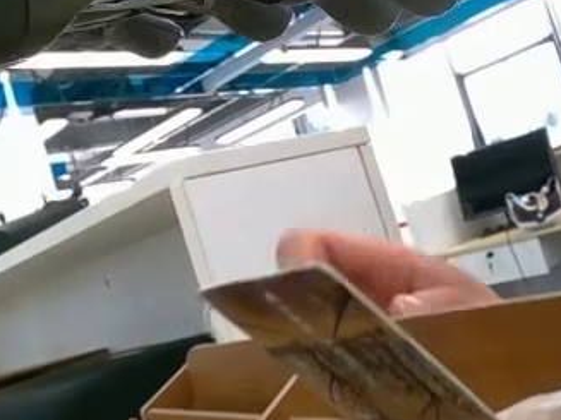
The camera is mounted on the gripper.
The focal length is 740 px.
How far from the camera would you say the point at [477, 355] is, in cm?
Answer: 19.0 cm
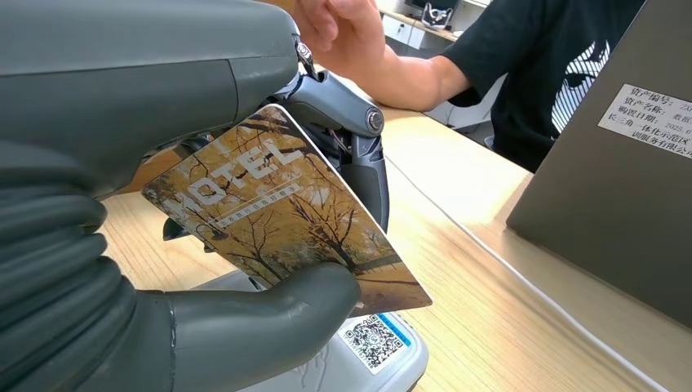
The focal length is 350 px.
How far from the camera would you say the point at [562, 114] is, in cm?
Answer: 67.8 cm
